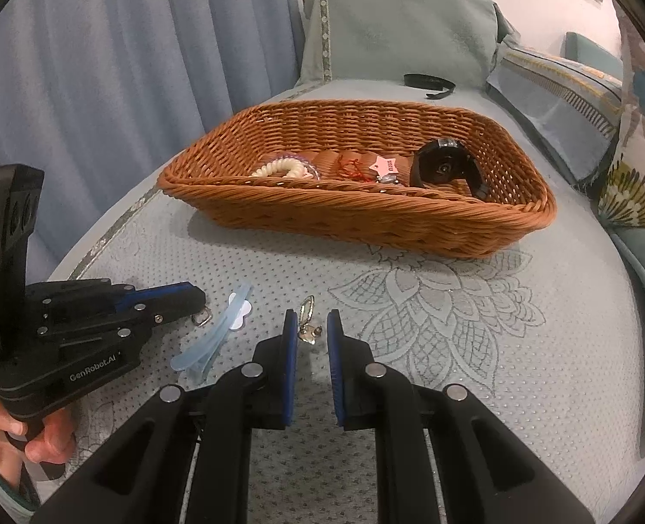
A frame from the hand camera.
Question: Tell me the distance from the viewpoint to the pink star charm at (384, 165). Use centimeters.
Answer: About 19.8 centimeters from the camera.

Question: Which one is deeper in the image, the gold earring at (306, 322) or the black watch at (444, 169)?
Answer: The farther one is the black watch.

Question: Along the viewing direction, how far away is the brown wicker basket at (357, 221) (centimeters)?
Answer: Depth: 16.2 centimeters.

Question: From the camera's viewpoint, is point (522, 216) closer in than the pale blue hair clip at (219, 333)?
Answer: Yes

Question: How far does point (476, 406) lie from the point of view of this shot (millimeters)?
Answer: Looks like 59 millimeters.

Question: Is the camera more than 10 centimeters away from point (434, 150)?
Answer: Yes

